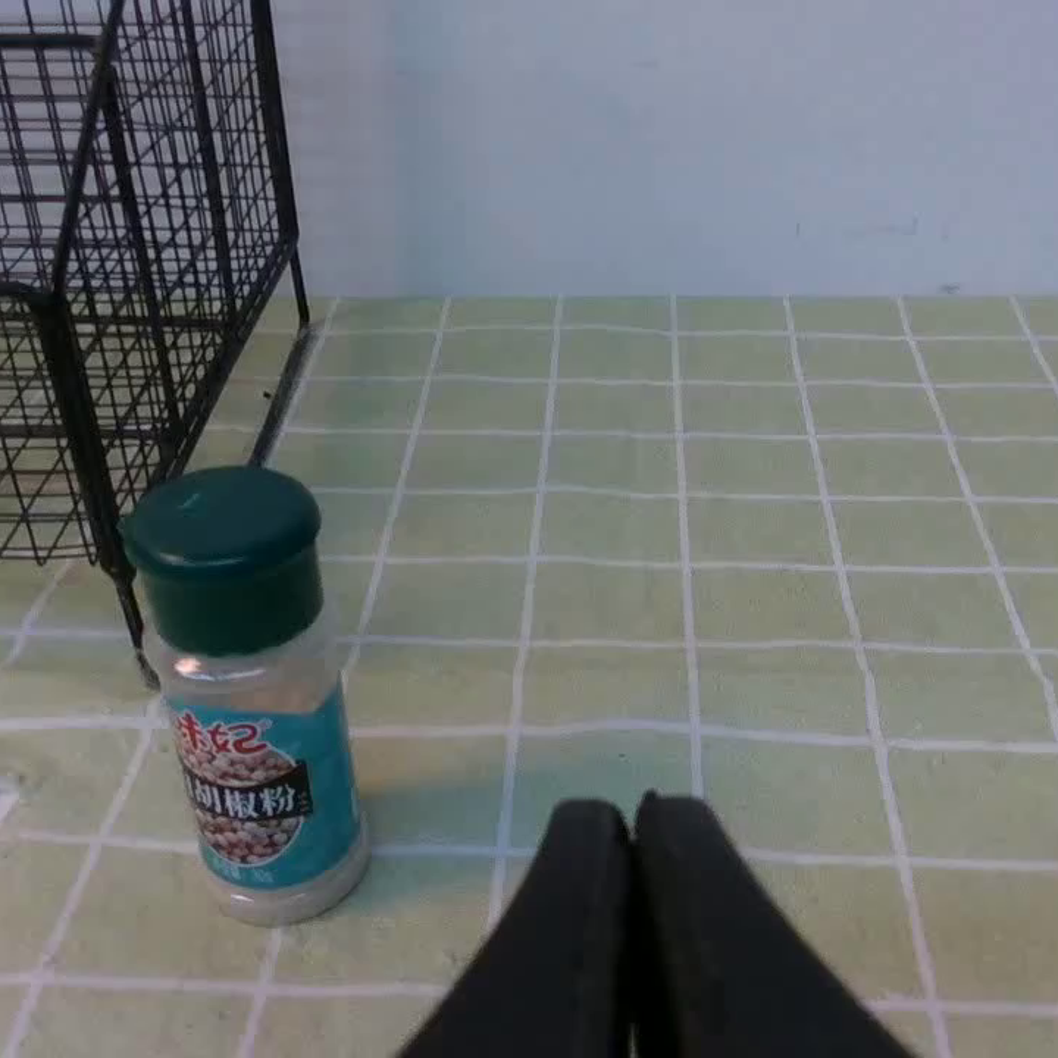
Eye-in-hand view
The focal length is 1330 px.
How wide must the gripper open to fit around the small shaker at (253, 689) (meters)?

About 0.035 m

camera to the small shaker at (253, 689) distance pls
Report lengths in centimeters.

About 26.4 cm

